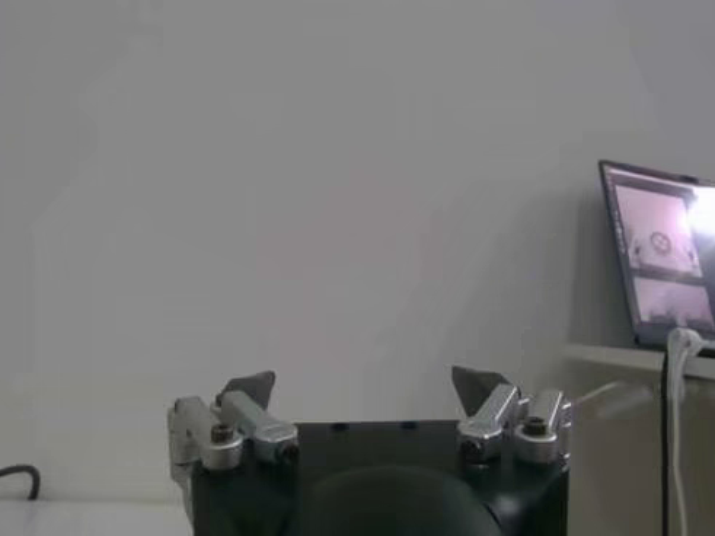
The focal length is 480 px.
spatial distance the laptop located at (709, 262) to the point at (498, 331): 29 cm.
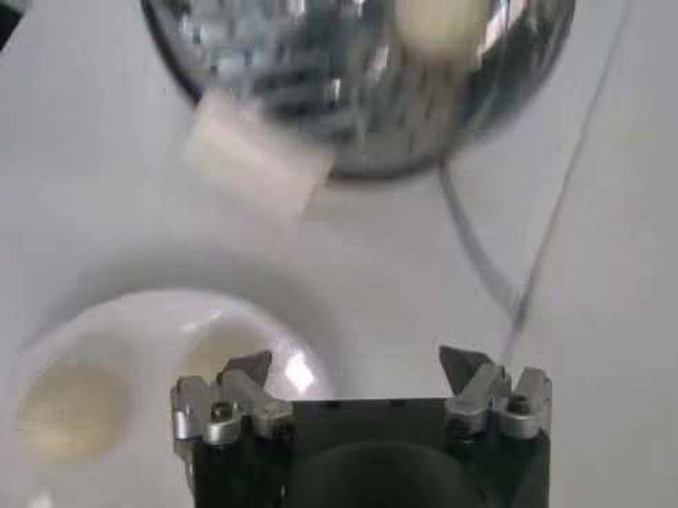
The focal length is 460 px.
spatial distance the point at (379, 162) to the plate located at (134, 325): 27 cm.
